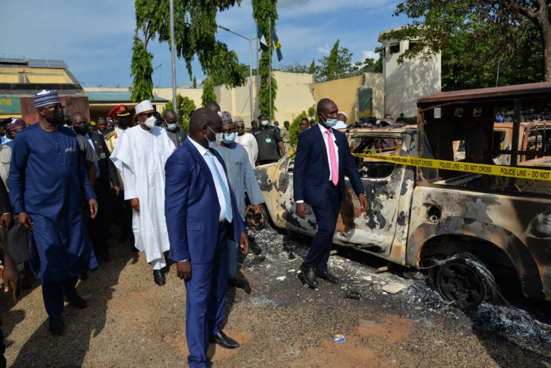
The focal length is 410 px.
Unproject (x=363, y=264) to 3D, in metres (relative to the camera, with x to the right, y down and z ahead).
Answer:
(1.06, 0.96, 4.93)

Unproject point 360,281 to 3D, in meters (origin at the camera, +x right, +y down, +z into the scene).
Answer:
(0.92, 1.06, 4.45)

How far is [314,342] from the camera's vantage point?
3266 mm

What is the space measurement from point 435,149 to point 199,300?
2.74 meters

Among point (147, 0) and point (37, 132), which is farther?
point (147, 0)

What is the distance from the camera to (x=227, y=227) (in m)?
3.10

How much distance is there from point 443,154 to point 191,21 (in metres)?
17.9

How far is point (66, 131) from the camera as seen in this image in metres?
3.73

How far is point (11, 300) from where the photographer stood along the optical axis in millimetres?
4312

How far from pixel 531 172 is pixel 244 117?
97.0 feet

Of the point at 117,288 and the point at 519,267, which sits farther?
the point at 117,288

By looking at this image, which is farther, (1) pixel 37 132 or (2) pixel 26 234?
(2) pixel 26 234

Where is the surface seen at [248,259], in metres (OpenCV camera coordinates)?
(-0.35, 0.97, 5.31)

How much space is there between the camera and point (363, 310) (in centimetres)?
379

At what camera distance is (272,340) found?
3320 mm

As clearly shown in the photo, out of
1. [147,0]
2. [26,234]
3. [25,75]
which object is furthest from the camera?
[25,75]

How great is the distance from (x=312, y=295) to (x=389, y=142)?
3.35m

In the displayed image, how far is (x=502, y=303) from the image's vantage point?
12.1 ft

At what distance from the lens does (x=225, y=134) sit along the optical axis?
4375 millimetres

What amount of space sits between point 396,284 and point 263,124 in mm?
5757

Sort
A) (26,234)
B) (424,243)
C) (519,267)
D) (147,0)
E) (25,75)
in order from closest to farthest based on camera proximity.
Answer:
(519,267), (424,243), (26,234), (147,0), (25,75)

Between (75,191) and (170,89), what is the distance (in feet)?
109

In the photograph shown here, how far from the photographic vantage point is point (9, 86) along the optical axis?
18312mm
